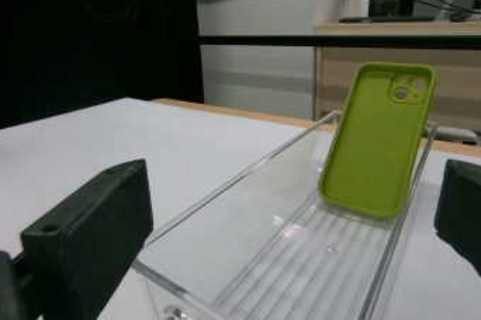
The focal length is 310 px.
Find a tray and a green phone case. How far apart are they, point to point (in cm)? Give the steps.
Tray: pixel (266, 254), depth ≈ 22.8 cm
Green phone case: pixel (372, 155), depth ≈ 28.0 cm
Gap across the image ≈ 12.2 cm
Depth gap = 28.0 - 22.8 = 5.2 cm
Straight-line distance = √(gap across the image² + depth gap²) = √(12.2² + 5.2²) = 13.3 cm
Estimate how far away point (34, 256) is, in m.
0.056
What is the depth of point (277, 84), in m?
1.646
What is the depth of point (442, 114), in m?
1.305
